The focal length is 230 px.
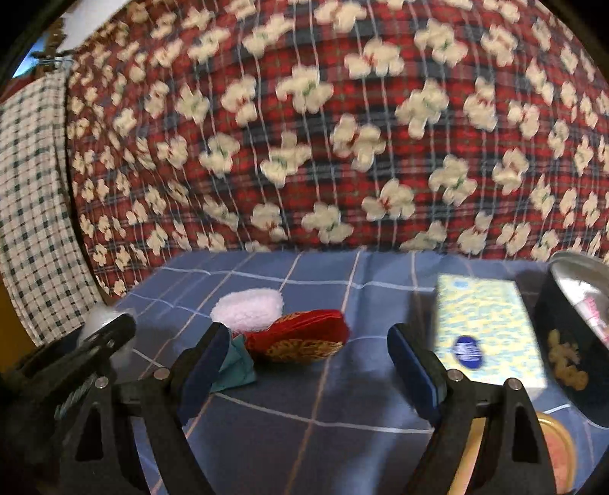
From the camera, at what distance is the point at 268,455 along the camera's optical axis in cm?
12.0

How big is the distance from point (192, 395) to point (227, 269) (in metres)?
0.32

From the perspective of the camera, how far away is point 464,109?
8.24 inches

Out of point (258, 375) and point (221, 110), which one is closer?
point (258, 375)

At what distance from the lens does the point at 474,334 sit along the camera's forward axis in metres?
0.13

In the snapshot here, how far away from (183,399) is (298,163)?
1.014 ft

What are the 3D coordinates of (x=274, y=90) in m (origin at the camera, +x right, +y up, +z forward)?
(-0.045, 0.236, 0.255)

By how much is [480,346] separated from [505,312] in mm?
51

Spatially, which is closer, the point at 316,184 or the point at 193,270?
the point at 316,184

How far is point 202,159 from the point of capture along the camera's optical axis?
33.1 centimetres

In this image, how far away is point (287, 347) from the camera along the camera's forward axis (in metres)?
0.17

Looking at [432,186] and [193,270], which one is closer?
[432,186]

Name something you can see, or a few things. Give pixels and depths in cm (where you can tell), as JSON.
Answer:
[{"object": "teal cloth", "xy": [236, 366], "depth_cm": 17.4}, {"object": "red pouch", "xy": [301, 337], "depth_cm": 16.5}, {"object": "gold-rimmed lid", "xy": [556, 453]}, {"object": "yellow-and-blue patterned tissue pack", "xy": [483, 328], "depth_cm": 13.1}, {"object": "dark round tin", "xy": [567, 358]}]

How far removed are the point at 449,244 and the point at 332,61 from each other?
324 millimetres

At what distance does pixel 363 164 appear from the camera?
0.29 meters

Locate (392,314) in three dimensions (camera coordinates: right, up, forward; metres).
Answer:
(0.092, -0.056, 0.235)

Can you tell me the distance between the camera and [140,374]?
0.18 m

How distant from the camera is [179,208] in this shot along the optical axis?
0.43m
